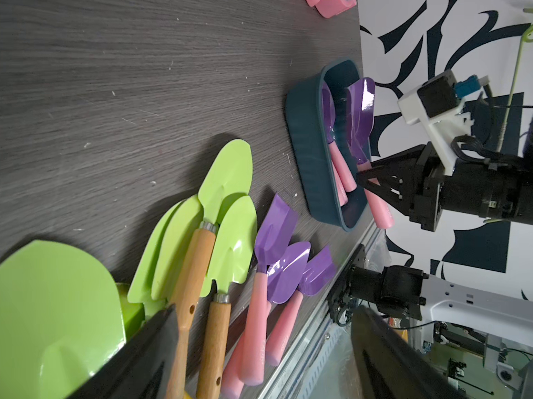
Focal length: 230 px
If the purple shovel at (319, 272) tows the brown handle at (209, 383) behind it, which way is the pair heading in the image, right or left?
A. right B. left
A.
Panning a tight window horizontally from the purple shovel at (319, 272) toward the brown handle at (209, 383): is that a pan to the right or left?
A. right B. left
B.
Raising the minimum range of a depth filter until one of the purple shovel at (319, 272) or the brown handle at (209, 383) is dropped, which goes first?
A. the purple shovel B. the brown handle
B.
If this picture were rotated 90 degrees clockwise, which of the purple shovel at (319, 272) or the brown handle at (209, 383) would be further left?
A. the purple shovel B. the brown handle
B.
